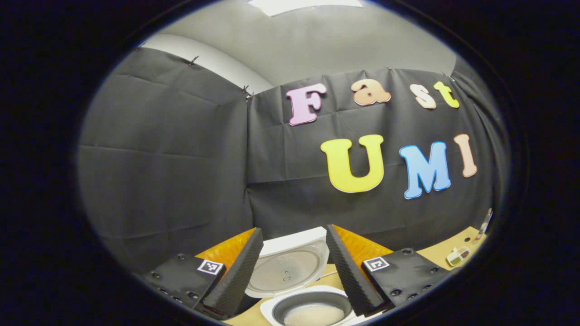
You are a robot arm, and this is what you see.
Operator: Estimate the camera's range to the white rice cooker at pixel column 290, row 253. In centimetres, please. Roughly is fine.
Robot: 25
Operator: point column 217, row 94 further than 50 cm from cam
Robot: yep
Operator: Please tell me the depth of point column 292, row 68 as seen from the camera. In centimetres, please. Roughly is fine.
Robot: 201
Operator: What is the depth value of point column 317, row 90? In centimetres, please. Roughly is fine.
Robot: 89
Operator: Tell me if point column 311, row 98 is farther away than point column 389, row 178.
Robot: yep
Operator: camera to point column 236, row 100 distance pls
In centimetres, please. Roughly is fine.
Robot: 103
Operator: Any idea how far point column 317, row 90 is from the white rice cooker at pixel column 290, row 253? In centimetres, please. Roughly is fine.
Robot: 106
